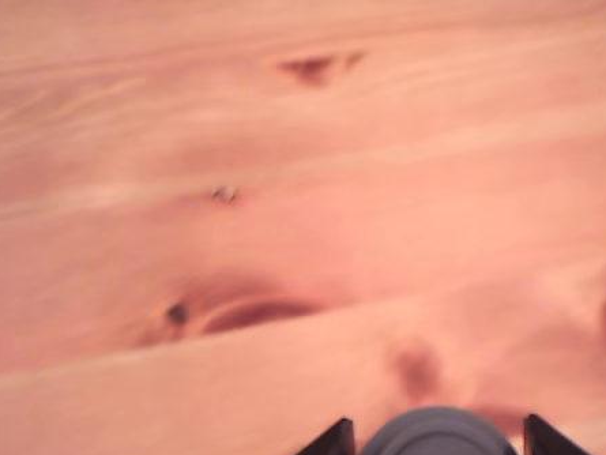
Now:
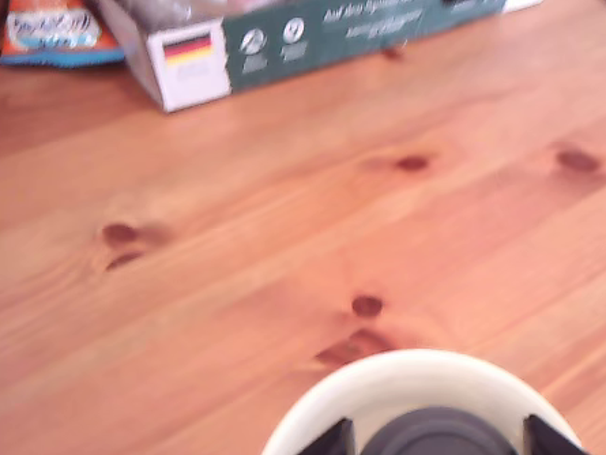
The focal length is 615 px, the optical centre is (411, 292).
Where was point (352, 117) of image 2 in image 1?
out of view
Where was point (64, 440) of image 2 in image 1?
[597, 195]
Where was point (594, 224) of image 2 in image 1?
out of view
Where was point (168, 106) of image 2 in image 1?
out of view
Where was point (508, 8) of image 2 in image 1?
out of view
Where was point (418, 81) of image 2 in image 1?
out of view
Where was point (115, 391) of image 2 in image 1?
out of view
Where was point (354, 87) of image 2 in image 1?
out of view
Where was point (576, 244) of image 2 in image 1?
out of view
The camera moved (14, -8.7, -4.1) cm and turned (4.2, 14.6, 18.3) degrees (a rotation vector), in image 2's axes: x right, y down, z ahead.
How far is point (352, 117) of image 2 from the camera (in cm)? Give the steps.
Match in image 1: out of view, so can't triangulate
Estimated depth ~ 38.8 cm
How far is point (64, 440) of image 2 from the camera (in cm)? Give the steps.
Match in image 1: (597, 195)
Lens distortion: small
Without the rotation = (597, 195) rotated by (-4.2, -14.6, -18.3) degrees = (406, 216)
Shift in x = 406 - 64 = 342 px
Pixels from centre = 406 - 411 = -5 px
Depth = (focal length * move right - pixels from centre * move ahead) / shift = (615 * 14 - (-5) * (-4.1)) / 342 = (8610 - 20.5) / 342 = 8589.5 / 342 = 25.1 cm
